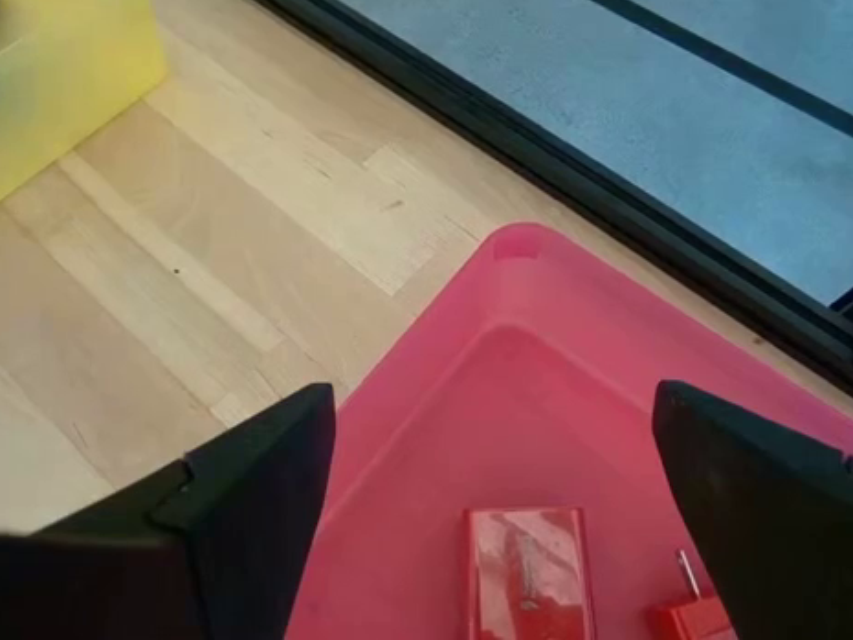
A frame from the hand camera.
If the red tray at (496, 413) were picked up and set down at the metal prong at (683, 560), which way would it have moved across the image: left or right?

right

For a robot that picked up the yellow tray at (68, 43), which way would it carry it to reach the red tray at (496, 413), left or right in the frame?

right

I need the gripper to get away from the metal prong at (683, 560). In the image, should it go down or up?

up

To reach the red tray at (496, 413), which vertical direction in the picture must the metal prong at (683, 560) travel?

up

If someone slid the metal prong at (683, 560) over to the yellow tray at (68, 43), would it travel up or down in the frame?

up

